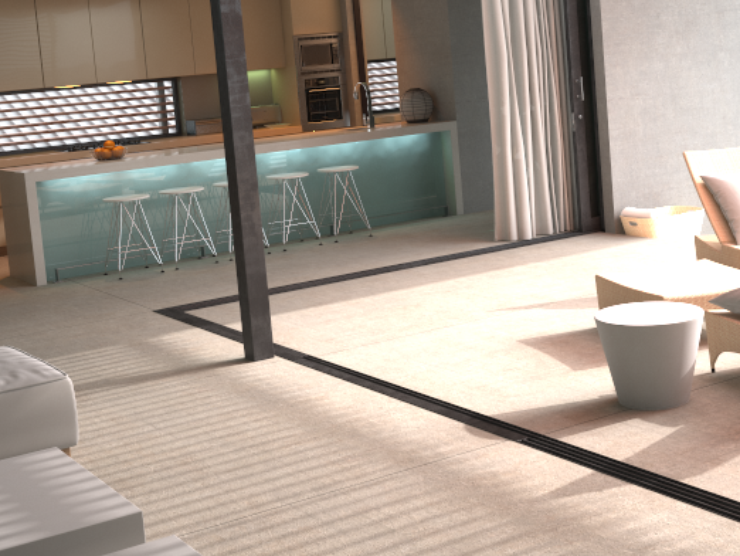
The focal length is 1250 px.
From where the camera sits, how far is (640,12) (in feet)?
33.0

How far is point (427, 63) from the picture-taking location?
12119 millimetres

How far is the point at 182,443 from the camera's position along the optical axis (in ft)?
18.1

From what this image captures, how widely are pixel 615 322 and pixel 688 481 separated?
983 mm

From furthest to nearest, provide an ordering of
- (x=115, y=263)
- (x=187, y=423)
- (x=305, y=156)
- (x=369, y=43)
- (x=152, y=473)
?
1. (x=369, y=43)
2. (x=305, y=156)
3. (x=115, y=263)
4. (x=187, y=423)
5. (x=152, y=473)

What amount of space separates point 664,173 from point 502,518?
21.7 feet

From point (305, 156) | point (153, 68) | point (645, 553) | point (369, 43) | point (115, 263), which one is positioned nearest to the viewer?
point (645, 553)

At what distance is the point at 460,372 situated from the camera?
6333 millimetres

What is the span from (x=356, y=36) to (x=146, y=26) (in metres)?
2.26

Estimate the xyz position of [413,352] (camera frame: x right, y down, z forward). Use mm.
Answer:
(236, 399, 6828)

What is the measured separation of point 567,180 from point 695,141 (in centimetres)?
119

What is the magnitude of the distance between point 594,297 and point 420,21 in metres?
5.11

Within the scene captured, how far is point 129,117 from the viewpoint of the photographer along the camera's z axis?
43.1ft

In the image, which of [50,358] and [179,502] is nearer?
[179,502]

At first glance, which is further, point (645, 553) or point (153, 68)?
point (153, 68)

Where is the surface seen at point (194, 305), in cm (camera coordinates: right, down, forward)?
(-119, 18, 860)

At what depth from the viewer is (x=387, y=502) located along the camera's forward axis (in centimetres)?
457

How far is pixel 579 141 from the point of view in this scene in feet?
33.3

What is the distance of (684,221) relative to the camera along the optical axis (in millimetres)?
9958

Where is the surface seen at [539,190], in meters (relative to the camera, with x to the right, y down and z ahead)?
(1.39, -0.72, 10.23)

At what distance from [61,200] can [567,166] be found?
414cm

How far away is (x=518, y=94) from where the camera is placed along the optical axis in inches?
397

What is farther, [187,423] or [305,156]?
[305,156]
